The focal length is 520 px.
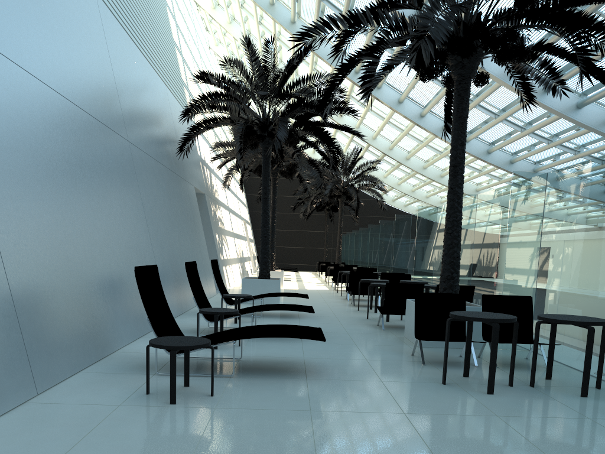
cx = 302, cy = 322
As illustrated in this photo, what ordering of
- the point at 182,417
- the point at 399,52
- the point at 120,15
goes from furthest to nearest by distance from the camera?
1. the point at 120,15
2. the point at 399,52
3. the point at 182,417

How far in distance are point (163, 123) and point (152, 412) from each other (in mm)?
10167

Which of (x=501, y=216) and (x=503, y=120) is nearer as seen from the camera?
(x=501, y=216)

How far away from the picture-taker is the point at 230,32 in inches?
953

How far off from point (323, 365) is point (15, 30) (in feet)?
16.5

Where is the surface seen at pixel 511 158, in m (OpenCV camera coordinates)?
(7.84, -6.18, 19.34)

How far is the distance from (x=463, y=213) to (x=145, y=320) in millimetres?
6526

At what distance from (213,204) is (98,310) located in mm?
13238

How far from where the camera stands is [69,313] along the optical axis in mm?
5559

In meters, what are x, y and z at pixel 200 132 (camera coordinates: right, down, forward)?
(-2.55, -4.77, 12.88)

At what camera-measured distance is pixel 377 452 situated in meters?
3.58

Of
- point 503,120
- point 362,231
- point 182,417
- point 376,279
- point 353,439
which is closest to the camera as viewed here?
point 353,439

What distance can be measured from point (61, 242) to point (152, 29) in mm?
10310

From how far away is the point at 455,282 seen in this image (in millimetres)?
8177

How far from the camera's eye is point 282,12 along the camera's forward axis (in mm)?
18478

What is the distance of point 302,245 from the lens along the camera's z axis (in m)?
38.2

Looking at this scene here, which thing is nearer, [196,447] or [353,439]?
[196,447]

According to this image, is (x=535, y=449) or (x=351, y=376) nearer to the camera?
(x=535, y=449)

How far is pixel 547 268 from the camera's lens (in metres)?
7.42

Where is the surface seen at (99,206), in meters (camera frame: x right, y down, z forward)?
(-2.79, -1.60, 7.08)

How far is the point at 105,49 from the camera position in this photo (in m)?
8.77

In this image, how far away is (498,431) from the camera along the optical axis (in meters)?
4.12

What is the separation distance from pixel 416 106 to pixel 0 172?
1723 cm
